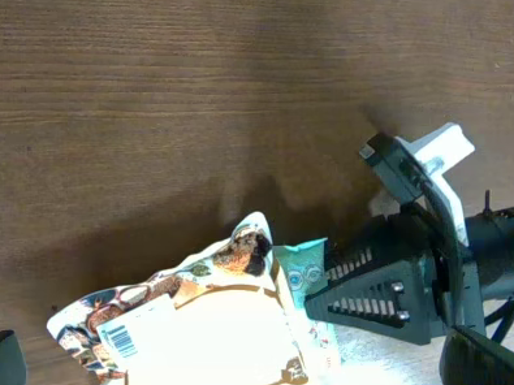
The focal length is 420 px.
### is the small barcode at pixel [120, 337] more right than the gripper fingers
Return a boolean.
False

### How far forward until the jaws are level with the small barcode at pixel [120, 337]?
5.3 inches.

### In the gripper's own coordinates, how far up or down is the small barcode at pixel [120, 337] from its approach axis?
4.8 inches down.

